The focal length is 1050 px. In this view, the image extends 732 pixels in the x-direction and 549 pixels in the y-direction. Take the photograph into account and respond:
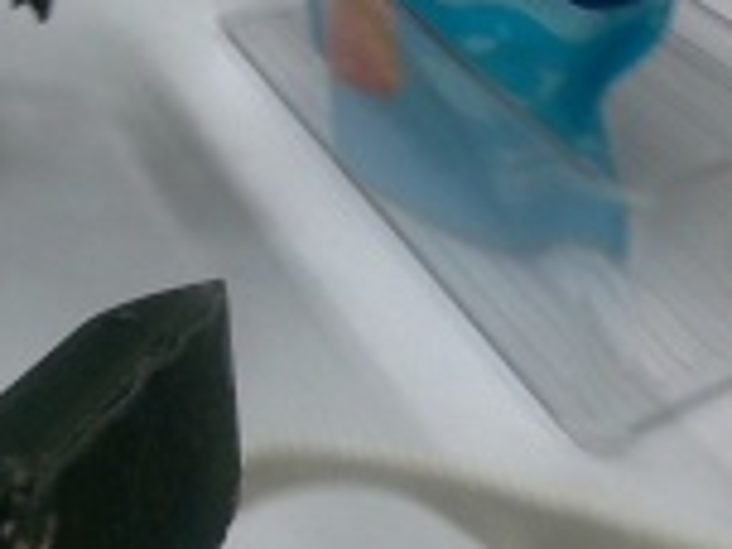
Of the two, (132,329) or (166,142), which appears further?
(166,142)

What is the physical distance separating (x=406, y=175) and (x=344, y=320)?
1.96 inches

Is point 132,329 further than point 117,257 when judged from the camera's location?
No

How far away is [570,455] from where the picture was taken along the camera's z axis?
0.248 meters

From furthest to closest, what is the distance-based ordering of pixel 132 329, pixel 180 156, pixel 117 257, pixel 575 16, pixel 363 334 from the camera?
pixel 180 156 > pixel 117 257 > pixel 363 334 > pixel 575 16 > pixel 132 329

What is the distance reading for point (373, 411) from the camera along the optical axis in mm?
264

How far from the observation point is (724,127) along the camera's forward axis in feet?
1.174

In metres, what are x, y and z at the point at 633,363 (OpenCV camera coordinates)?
(0.071, 0.024, 0.271)

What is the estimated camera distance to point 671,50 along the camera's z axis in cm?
40.2

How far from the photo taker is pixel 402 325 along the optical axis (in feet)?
0.945

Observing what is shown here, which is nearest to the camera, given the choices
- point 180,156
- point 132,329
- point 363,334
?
point 132,329

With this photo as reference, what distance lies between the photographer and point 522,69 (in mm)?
257

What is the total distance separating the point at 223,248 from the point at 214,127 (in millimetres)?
66

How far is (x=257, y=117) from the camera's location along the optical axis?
37.4cm

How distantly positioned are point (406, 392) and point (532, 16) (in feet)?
0.322

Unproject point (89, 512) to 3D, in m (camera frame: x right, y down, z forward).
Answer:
(-0.018, 0.016, 0.073)

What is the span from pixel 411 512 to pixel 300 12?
171 millimetres

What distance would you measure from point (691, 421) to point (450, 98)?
0.103 meters

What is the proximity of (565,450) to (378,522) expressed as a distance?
49mm

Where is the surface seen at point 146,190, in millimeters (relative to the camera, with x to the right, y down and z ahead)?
(-66, -26, 343)

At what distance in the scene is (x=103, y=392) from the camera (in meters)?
0.078

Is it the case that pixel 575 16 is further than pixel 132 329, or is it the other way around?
pixel 575 16

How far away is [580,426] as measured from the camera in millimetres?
254
